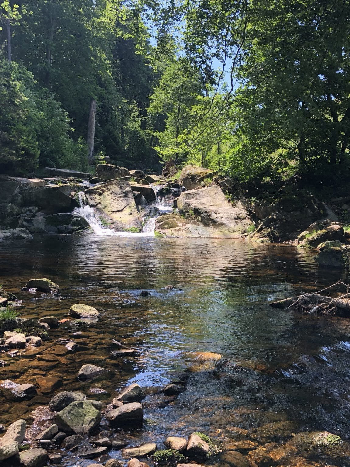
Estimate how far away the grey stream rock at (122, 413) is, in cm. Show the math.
Endpoints: (106, 417), (143, 412)
Actual size ≈ 33.8 cm
Apparent size = √((143 - 106)² + (417 - 412)²) = 37 px
Focal length ≈ 380 px
Depth = focal length · actual size / apparent size = 380 · 33.8 / 37 = 347.1 cm
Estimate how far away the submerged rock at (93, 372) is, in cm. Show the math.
Endpoints: (79, 380), (106, 369)
Actual size ≈ 34.4 cm
Apparent size = √((106 - 79)² + (380 - 369)²) = 29 px
Depth = focal length · actual size / apparent size = 380 · 34.4 / 29 = 450.8 cm
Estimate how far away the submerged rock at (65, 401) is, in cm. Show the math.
Endpoints: (49, 407), (83, 393)
Actual size ≈ 35.0 cm
Apparent size = √((83 - 49)² + (407 - 393)²) = 37 px
Depth = focal length · actual size / apparent size = 380 · 35.0 / 37 = 359.5 cm
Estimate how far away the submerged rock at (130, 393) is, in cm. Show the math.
Endpoints: (116, 396), (145, 396)
Actual size ≈ 28.5 cm
Apparent size = 145 - 116 = 29 px
Depth = focal length · actual size / apparent size = 380 · 28.5 / 29 = 373.4 cm
